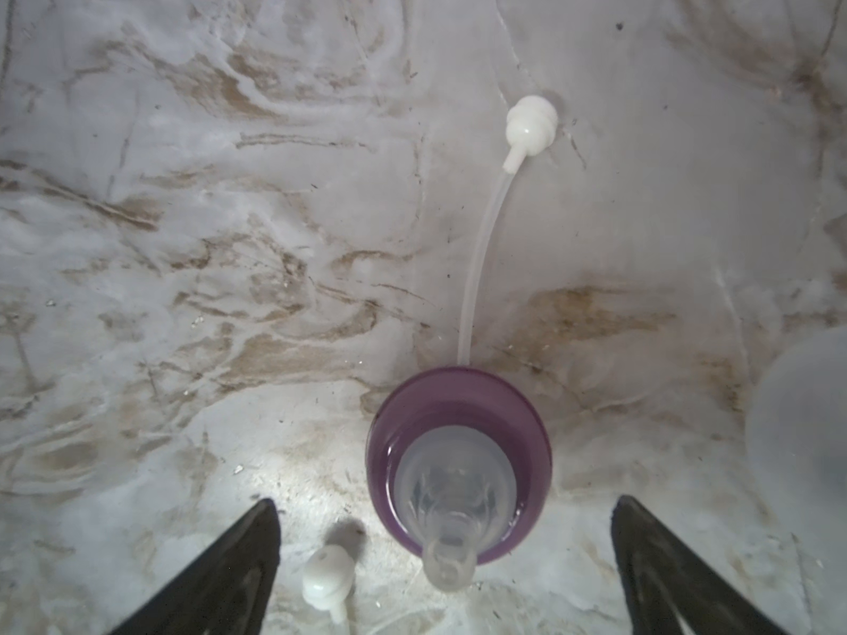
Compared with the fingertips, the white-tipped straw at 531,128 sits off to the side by 2.9cm right.
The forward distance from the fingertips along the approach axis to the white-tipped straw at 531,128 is 8.4cm.
